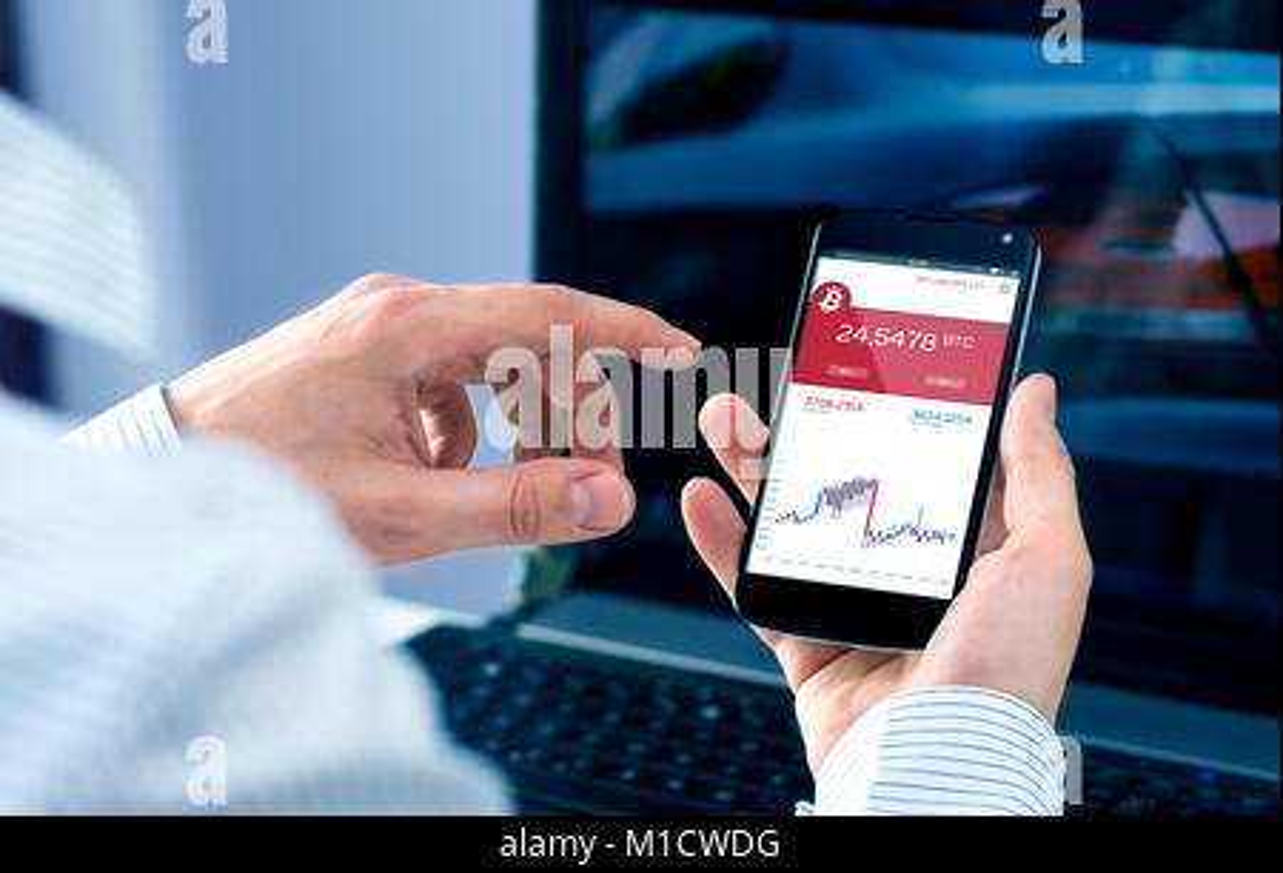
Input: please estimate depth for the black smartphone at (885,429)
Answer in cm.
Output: Somewhere near 59 cm.
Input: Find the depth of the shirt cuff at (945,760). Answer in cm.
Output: The depth is 47 cm.
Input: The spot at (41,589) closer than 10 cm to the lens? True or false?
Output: False.
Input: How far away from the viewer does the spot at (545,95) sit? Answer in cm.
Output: It's roughly 77 cm from the lens.
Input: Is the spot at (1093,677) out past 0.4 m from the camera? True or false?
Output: True.
